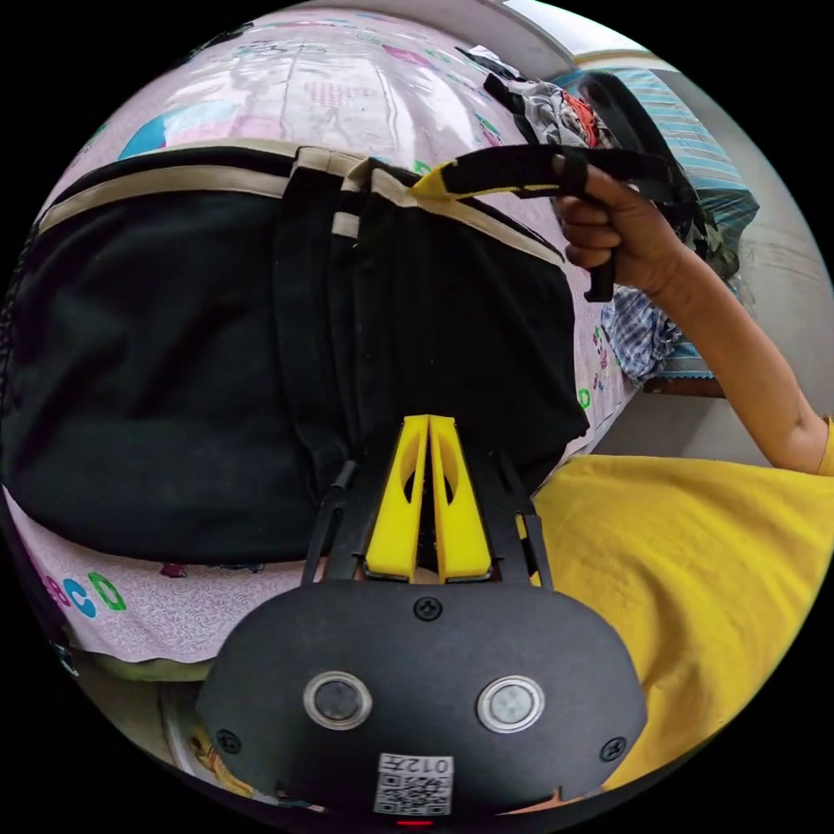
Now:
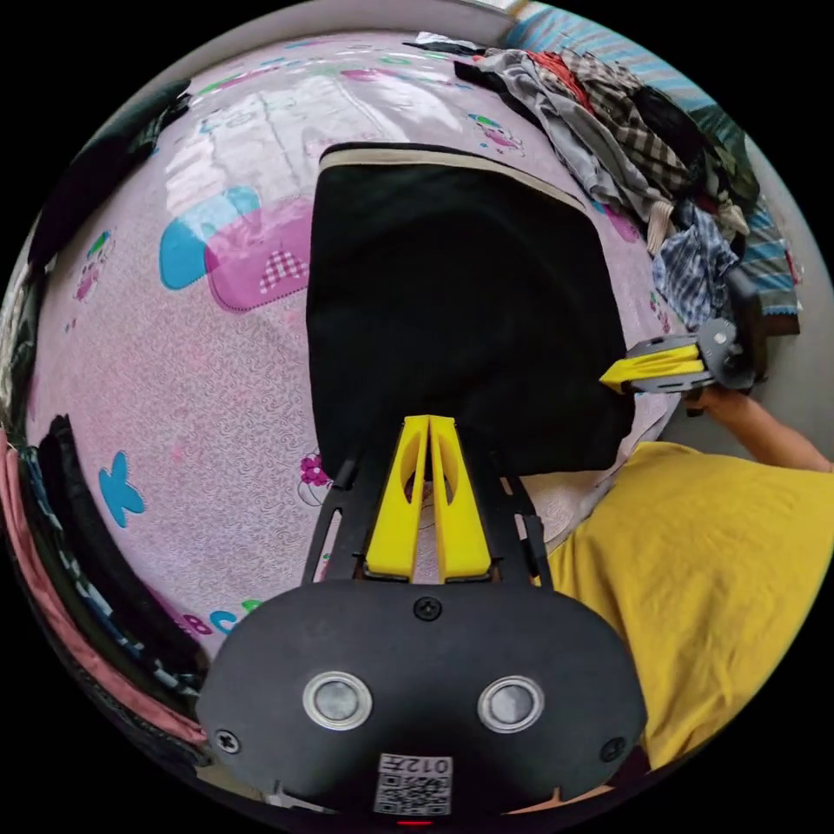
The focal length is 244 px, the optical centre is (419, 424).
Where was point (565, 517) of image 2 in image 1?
hidden
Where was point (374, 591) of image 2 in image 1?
on the gripper
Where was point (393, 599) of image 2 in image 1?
on the gripper
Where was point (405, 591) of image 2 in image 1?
on the gripper
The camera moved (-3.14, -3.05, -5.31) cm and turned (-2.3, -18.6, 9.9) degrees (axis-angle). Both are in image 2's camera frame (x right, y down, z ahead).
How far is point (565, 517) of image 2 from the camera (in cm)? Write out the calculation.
Same point in image 1: hidden, so can't triangulate
Depth: about 28.1 cm
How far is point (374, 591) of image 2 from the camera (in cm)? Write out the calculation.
Same point in image 1: it moves with the camera, so can't triangulate
Depth: about 5.0 cm
